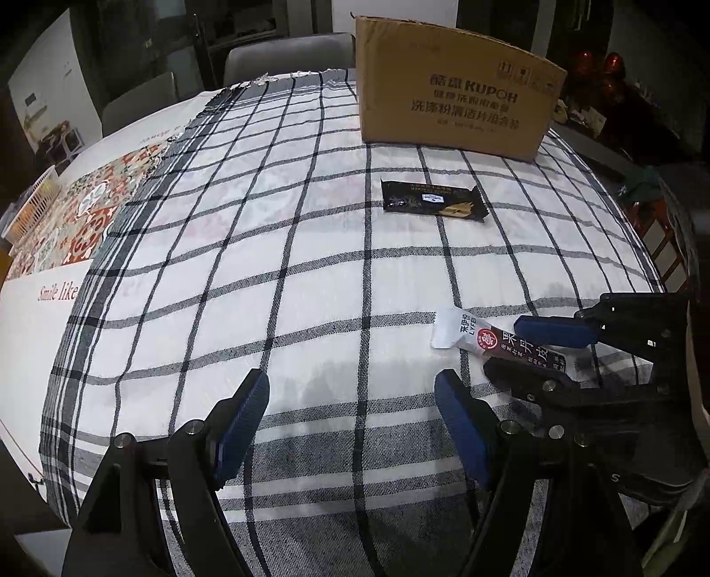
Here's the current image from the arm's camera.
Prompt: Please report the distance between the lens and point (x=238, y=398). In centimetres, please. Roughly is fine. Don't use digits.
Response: Nine centimetres

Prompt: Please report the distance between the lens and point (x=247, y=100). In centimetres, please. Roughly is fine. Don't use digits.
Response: Thirty-nine centimetres

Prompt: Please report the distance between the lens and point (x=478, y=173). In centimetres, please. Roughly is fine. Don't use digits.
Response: Twenty-five centimetres

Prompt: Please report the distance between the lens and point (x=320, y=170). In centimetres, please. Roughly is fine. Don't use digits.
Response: Twenty-five centimetres

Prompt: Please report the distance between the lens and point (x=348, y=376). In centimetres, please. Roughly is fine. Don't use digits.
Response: Fifteen centimetres

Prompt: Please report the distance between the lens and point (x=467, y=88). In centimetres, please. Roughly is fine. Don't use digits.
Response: Twenty centimetres

